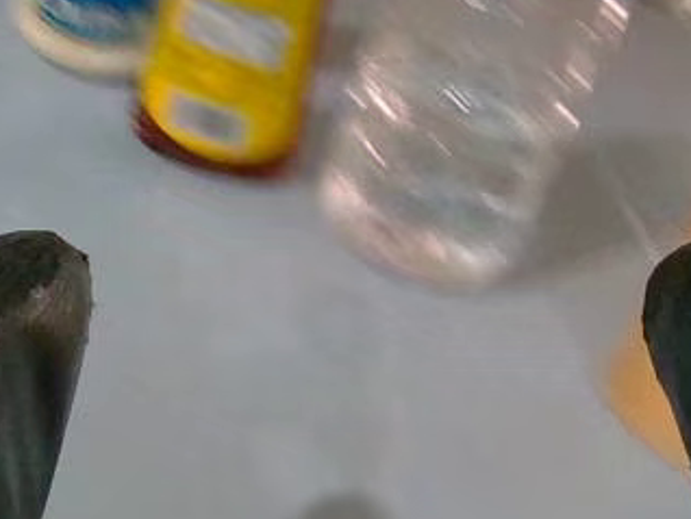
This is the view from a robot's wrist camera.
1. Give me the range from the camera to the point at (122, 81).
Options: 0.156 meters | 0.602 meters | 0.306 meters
0.306 meters
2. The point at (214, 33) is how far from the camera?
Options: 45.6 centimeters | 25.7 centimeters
25.7 centimeters
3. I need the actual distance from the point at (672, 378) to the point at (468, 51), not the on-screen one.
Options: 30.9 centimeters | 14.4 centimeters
14.4 centimeters
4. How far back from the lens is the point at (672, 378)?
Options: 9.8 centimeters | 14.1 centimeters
9.8 centimeters
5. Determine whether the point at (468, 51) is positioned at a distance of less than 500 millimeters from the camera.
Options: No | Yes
Yes
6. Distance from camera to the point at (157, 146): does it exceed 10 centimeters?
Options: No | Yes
Yes
